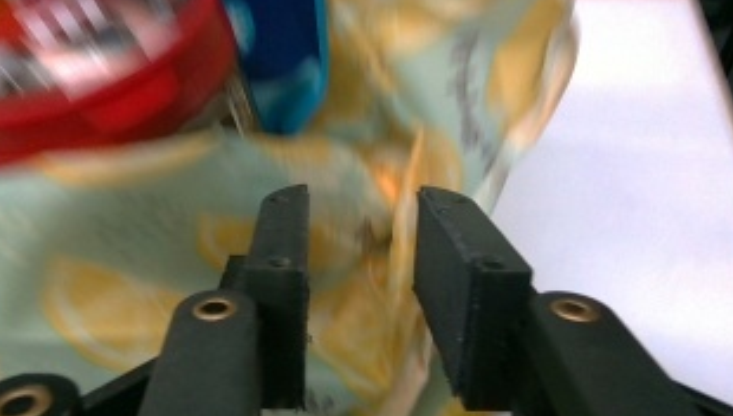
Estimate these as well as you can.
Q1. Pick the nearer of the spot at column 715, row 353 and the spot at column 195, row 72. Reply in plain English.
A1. The spot at column 195, row 72 is closer to the camera.

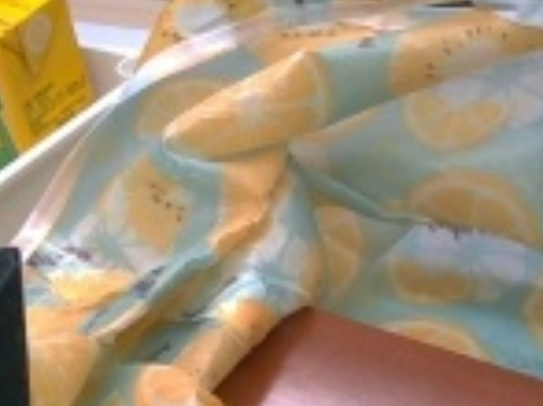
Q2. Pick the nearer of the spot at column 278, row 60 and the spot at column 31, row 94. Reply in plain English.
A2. The spot at column 278, row 60 is closer to the camera.

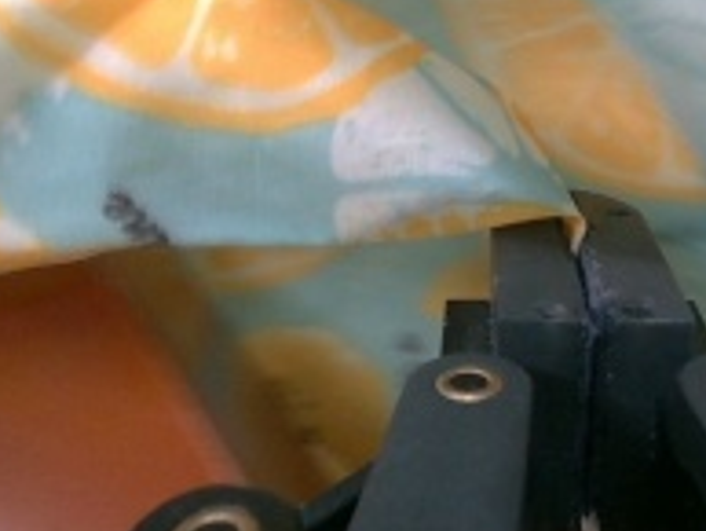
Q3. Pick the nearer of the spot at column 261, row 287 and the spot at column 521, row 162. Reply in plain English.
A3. The spot at column 521, row 162 is closer to the camera.

